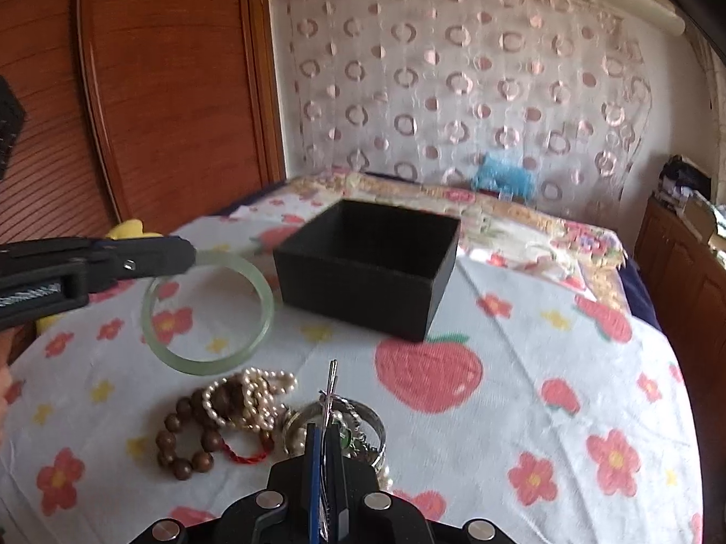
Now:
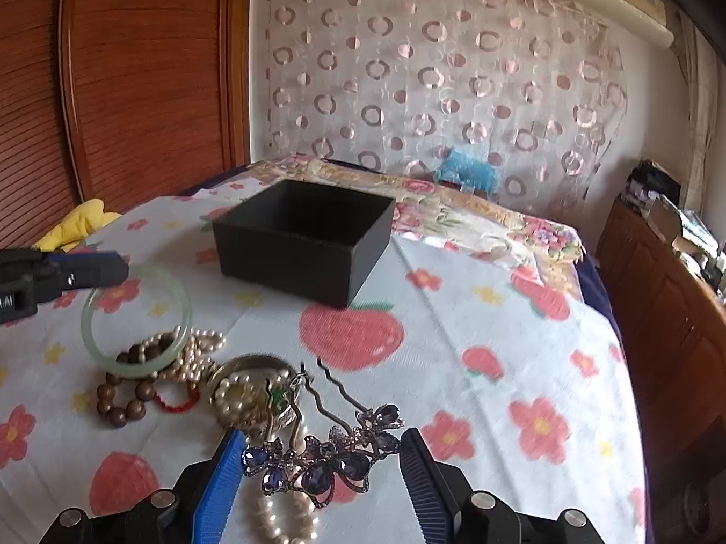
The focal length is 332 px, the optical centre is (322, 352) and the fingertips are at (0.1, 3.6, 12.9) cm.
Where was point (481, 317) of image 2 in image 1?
[554, 345]
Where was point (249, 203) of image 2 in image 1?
[308, 227]
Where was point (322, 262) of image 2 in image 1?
[399, 294]
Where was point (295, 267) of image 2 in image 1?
[368, 300]
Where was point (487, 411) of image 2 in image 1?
[567, 448]
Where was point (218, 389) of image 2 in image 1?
[295, 438]
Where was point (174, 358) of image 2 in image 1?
[244, 404]
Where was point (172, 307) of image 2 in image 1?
[232, 340]
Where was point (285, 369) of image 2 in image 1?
[366, 414]
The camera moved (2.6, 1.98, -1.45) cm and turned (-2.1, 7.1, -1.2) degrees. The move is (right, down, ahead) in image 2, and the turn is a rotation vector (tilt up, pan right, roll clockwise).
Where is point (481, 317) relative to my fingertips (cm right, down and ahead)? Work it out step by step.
Same point in image 1: (554, 345)
Lens distortion: too large to triangulate
Depth ≈ 26.8 cm
Right of the camera ≈ 14.1 cm
Down from the camera ≈ -3.1 cm
Offset = (right, down, depth) − fingertips = (14.1, -3.1, 26.8) − (0.1, 3.6, 12.9) = (14.0, -6.7, 13.9) cm
Between the fingers? no
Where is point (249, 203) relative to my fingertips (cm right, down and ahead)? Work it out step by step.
Same point in image 1: (308, 227)
Lens distortion: too large to triangulate
Depth ≈ 29.2 cm
Right of the camera ≈ -7.1 cm
Down from the camera ≈ -14.5 cm
Offset = (right, down, depth) − fingertips = (-7.1, -14.5, 29.2) − (0.1, 3.6, 12.9) = (-7.2, -18.1, 16.3) cm
Between the fingers? no
